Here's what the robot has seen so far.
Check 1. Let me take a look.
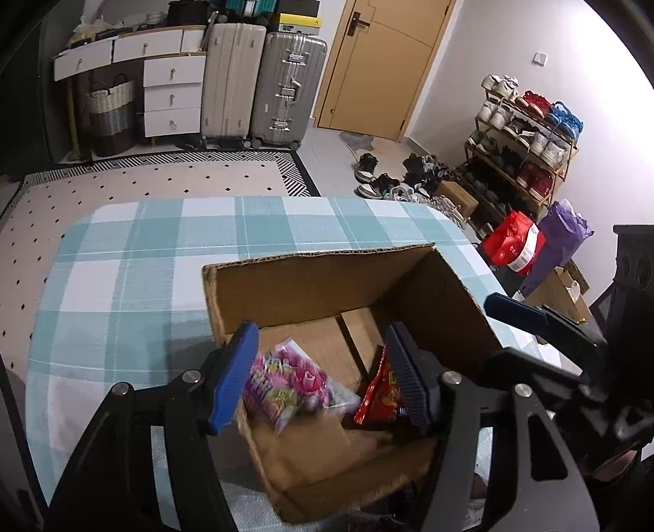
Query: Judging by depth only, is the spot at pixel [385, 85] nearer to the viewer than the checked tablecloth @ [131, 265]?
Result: No
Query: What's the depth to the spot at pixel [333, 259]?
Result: 0.217 metres
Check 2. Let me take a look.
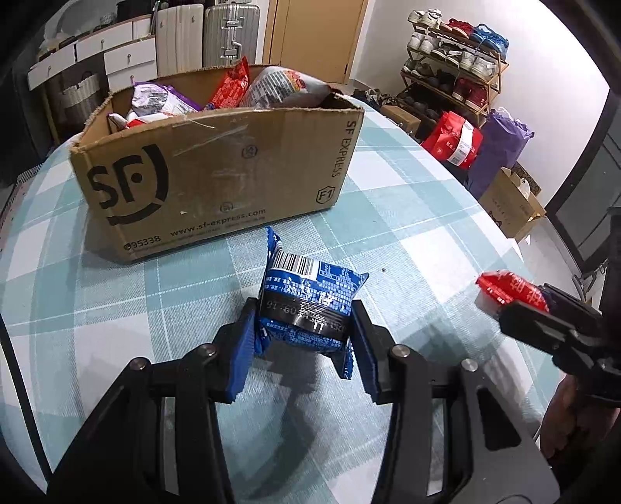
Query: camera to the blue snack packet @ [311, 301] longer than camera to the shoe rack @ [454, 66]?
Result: No
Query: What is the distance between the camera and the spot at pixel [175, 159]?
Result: 0.129 metres
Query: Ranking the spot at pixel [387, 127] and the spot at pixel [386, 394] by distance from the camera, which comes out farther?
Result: The spot at pixel [387, 127]
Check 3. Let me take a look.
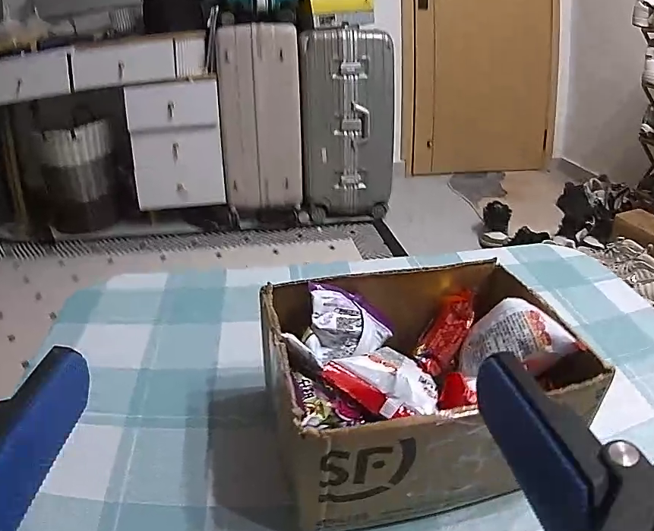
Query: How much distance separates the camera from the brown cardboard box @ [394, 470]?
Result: 0.283 metres
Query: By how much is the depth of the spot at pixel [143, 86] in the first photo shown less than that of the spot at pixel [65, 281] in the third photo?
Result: 0.654 metres
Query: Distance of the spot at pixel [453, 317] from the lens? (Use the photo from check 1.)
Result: 0.258 metres
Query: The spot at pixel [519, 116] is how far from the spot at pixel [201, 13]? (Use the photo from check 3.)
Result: 1.932 metres
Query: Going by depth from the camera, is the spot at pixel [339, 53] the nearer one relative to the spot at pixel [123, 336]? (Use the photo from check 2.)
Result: No
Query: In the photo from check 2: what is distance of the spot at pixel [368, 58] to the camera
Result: 2.067 metres
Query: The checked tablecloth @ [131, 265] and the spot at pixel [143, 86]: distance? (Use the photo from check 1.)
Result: 1.536 metres
